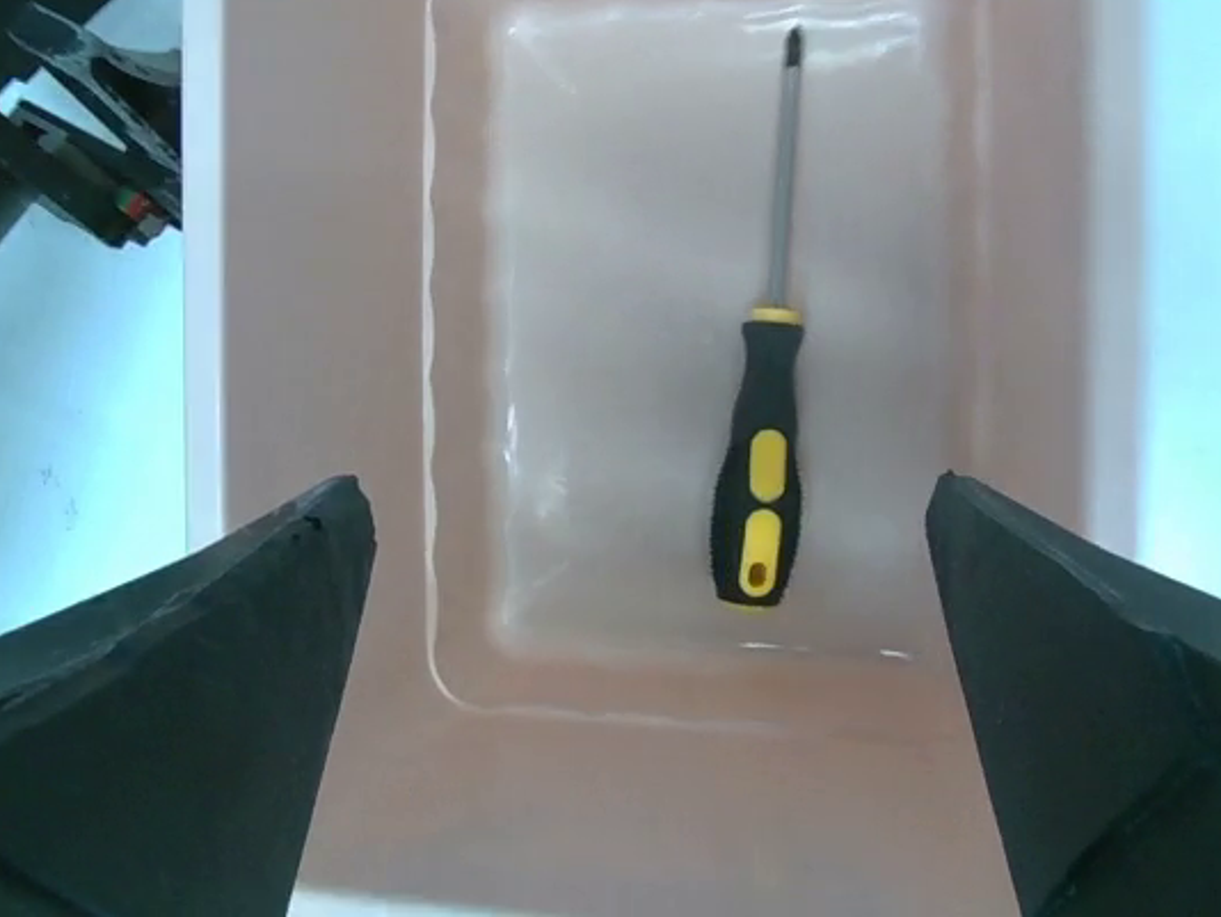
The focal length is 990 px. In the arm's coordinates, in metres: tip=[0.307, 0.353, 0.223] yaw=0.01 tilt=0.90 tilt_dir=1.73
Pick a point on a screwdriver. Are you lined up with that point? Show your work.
Screwdriver: pixel (757, 483)
Where the gripper would land if lowered straight down: (764, 430)
Gap right in the image: about -0.002 m
Gap up in the image: about -0.018 m
Image right, in the arm's axes = (cos(yaw), sin(yaw)) = (cos(0.01), sin(0.01)) = (1.000, 0.010)
Image up, in the arm's axes = (-sin(yaw), cos(yaw)) = (-0.010, 1.000)
Move = gap right * image right + gap up * image up = -0.002 * (1.000, 0.010) + (-0.018) * (-0.010, 1.000) = (-0.002, -0.018) m
Goal = tip + move = (0.307, 0.353) + (-0.002, -0.018) = (0.305, 0.335) m
Distance to move = sqrt((-0.002)^2 + (-0.018)^2) = 0.018 m
Lined up (within 0.02 m)? 0.018 < 0.02, so yes
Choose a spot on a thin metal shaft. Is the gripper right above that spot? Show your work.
Thin metal shaft: pixel (792, 46)
Where the gripper would land if lowered straight down: (764, 430)
Gap right in the image: about 0.009 m
Gap up in the image: about 0.131 m
Image right, in the arm's axes = (cos(yaw), sin(yaw)) = (cos(0.01), sin(0.01)) = (1.000, 0.010)
Image up, in the arm's axes = (-sin(yaw), cos(yaw)) = (-0.010, 1.000)
Move = gap right * image right + gap up * image up = 0.009 * (1.000, 0.010) + 0.131 * (-0.010, 1.000) = (0.008, 0.131) m
Goal = tip + move = (0.307, 0.353) + (0.008, 0.131) = (0.315, 0.484) m
Distance to move = sqrt(0.008^2 + 0.131^2) = 0.131 m
Lined up (within 0.02 m)? 0.131 >= 0.02, so no
